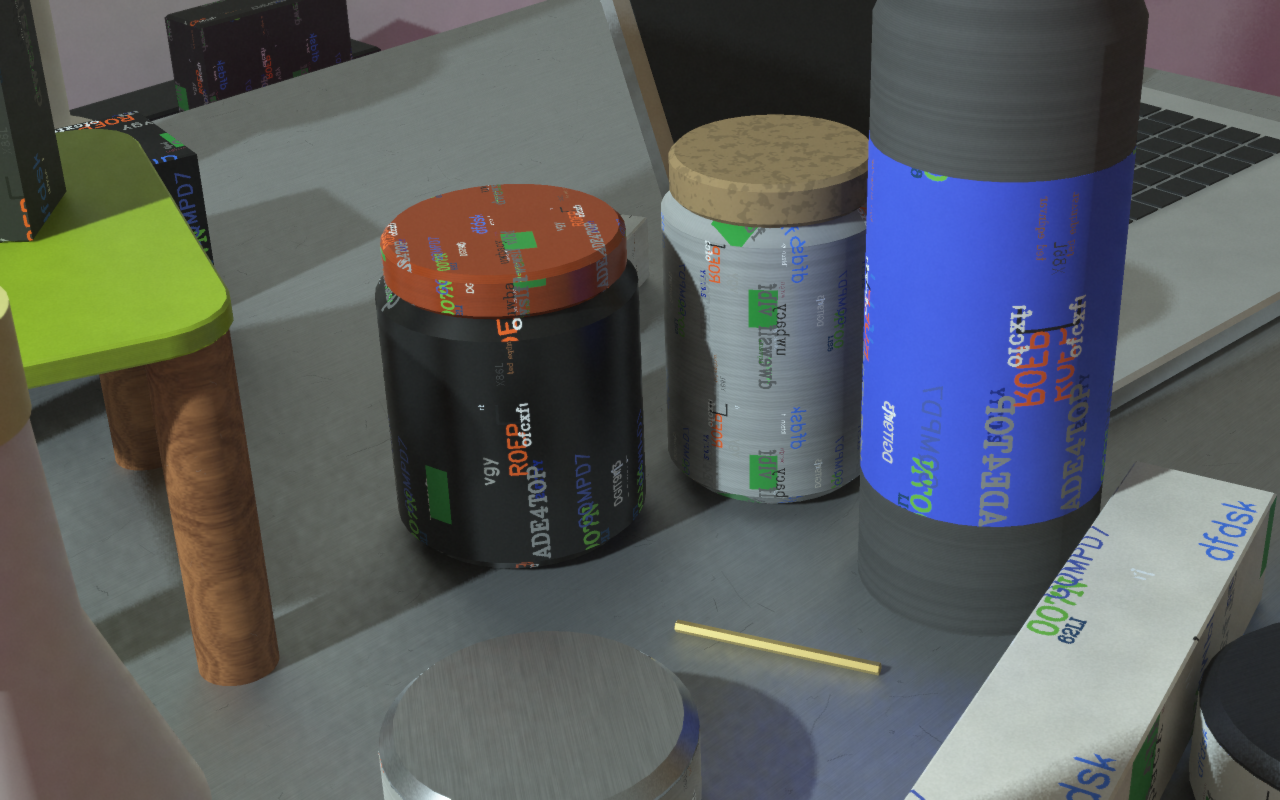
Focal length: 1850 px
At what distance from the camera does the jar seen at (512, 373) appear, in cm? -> 57.5
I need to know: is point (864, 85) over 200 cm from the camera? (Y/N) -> N
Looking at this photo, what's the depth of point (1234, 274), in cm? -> 77.2
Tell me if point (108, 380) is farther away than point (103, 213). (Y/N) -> Y
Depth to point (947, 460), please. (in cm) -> 54.8
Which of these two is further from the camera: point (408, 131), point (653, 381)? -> point (408, 131)
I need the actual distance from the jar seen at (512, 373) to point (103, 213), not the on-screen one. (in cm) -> 13.7
